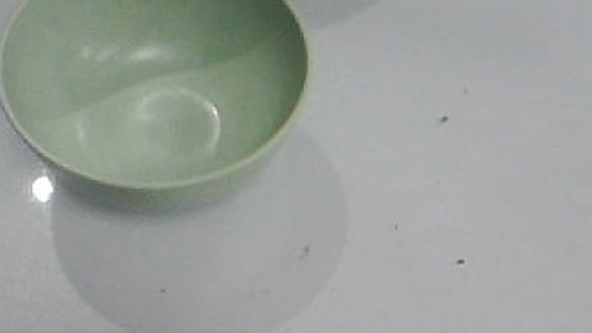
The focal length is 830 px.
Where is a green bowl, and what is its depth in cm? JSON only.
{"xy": [153, 70], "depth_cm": 43.2}
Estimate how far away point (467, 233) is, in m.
0.390
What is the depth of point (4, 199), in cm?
39.1
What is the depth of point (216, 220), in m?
0.390
